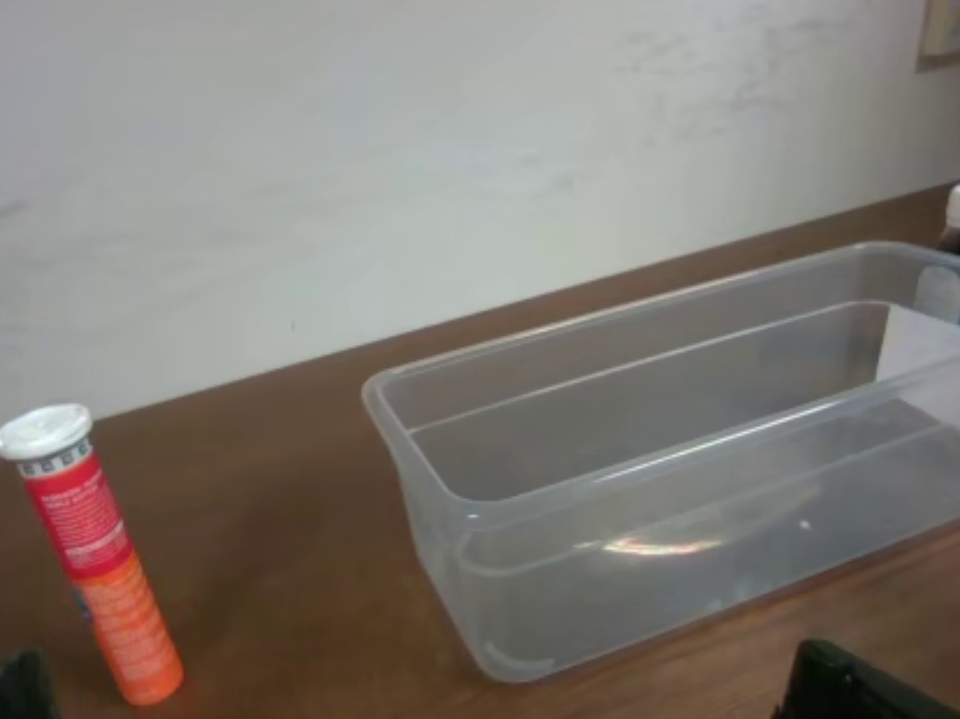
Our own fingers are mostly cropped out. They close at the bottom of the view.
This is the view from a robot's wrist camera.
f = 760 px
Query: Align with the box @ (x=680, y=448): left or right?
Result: right
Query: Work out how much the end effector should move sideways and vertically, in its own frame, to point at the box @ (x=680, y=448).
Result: 3.7 in right and 2.4 in down
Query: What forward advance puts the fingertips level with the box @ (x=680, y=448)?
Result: 7.0 in
